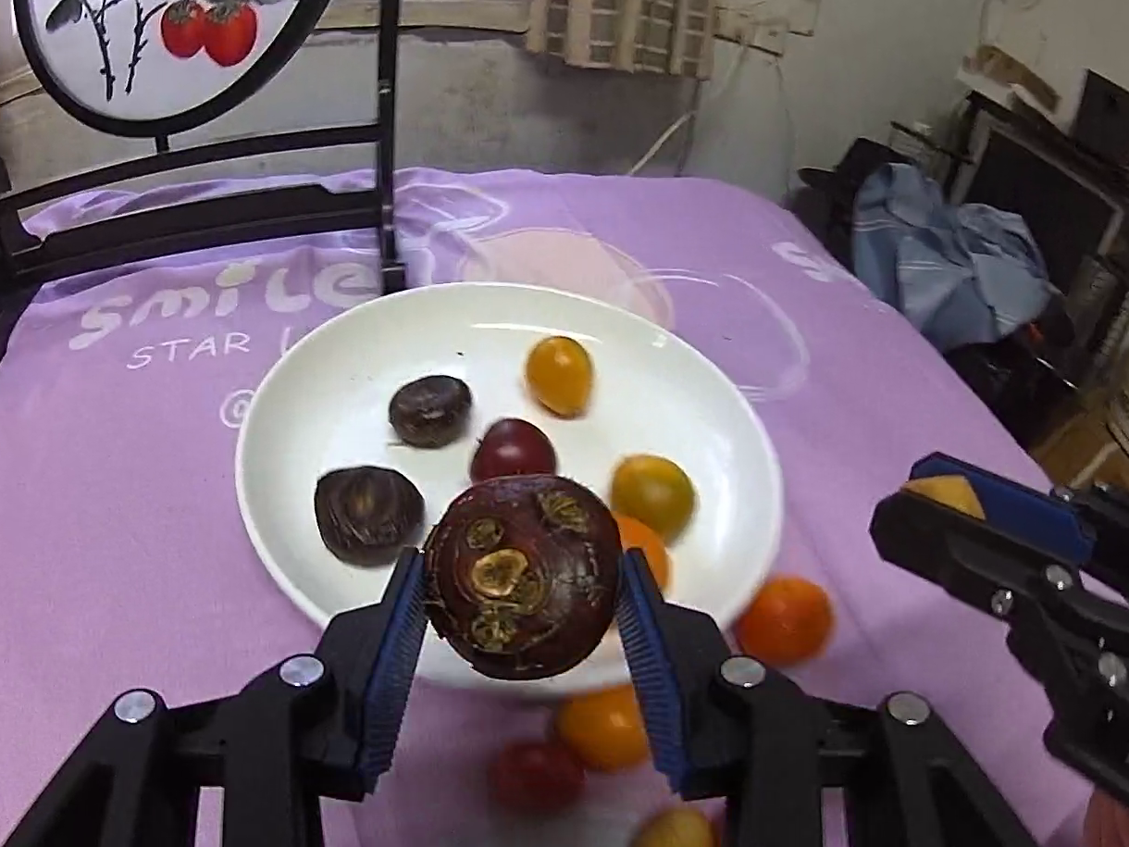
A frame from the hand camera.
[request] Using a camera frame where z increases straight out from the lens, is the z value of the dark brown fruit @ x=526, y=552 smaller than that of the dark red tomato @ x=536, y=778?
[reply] yes
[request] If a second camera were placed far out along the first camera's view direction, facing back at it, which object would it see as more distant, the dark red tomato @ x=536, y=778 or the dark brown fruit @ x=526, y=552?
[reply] the dark brown fruit
